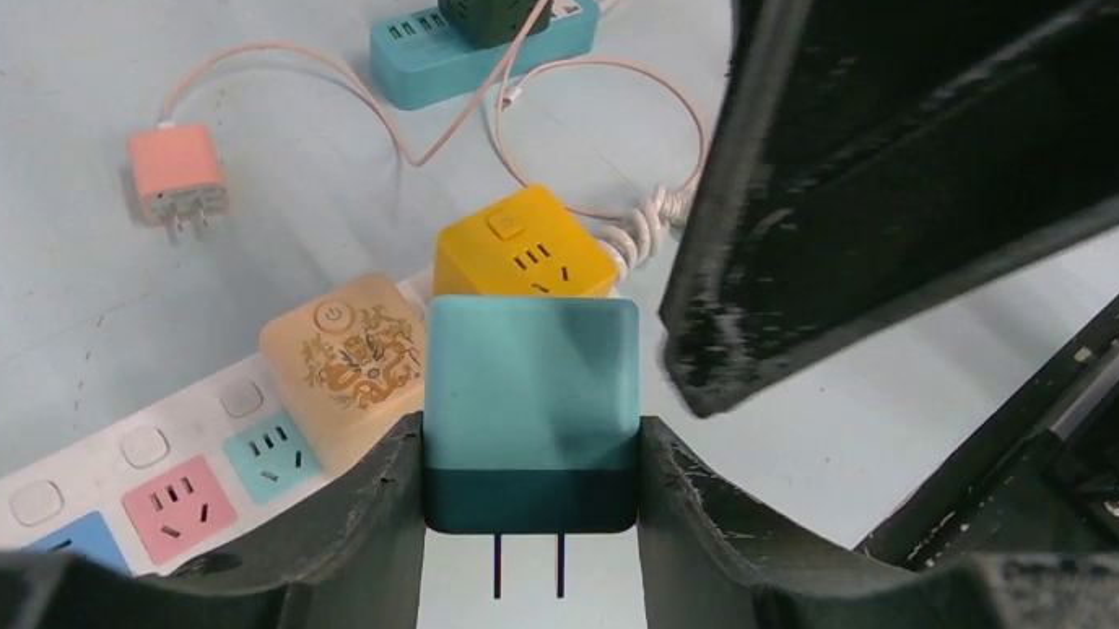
Question: Is the white power strip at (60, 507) neither right of the centre nor in the exact middle of the photo?
Answer: yes

Question: If the wrist camera were rolled a full turn about its viewing axis before the shot, which side of the white power strip would the tan cube plug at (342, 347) appear on, left or right?
Answer: right

Question: From which side of the photo should a sideways-moving cover start so that the teal charger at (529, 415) stays visible longer than the tan cube plug, left or right?
Answer: left

Question: In a camera coordinate system whose z axis points into the scene, would the white power strip sit at a higher z than the teal charger?
Answer: yes

